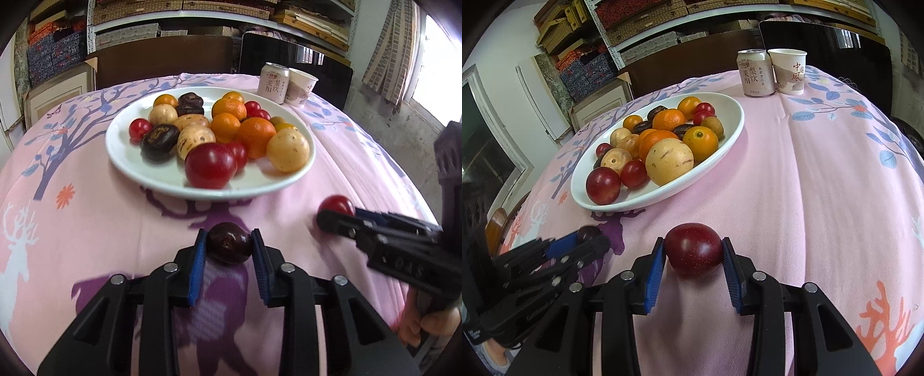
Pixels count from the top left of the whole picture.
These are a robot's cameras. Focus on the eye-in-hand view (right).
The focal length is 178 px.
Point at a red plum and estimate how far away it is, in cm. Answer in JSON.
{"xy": [693, 249], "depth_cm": 10.0}
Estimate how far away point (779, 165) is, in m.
0.16
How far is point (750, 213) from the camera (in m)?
0.14
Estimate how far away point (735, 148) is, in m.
0.20
